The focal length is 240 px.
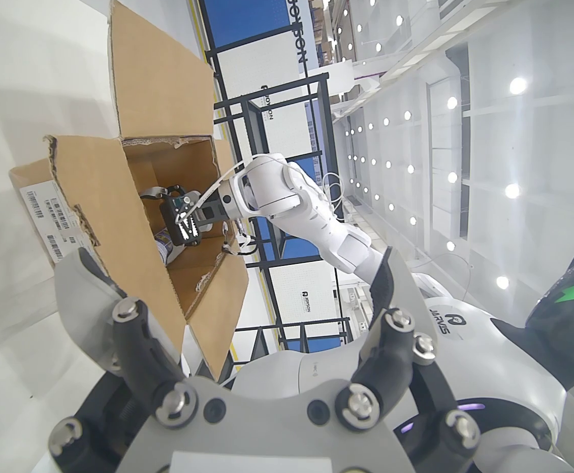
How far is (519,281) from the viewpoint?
4.297 m

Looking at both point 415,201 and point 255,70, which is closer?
point 255,70

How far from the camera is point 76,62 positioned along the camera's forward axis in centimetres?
35.1

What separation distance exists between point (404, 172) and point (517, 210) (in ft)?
7.329

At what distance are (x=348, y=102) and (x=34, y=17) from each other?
248.48 inches

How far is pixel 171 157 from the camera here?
1.671 feet

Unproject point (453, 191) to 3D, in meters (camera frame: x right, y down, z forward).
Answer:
(3.071, -0.828, 4.618)

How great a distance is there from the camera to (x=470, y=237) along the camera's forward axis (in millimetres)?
4484

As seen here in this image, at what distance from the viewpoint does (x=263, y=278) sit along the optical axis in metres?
3.851

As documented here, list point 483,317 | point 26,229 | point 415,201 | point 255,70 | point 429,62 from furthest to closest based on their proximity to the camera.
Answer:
1. point 415,201
2. point 429,62
3. point 255,70
4. point 483,317
5. point 26,229

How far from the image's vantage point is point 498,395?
0.353 m

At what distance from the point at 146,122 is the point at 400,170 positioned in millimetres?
6355

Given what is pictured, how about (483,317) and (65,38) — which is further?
(483,317)

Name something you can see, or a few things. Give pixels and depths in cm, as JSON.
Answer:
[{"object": "box", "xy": [159, 105], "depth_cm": 27.9}]

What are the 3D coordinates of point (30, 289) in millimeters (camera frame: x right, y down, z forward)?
(-307, 63, 252)

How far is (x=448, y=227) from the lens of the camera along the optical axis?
4948mm

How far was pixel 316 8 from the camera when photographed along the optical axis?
4.110 m

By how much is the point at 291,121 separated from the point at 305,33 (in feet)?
3.396
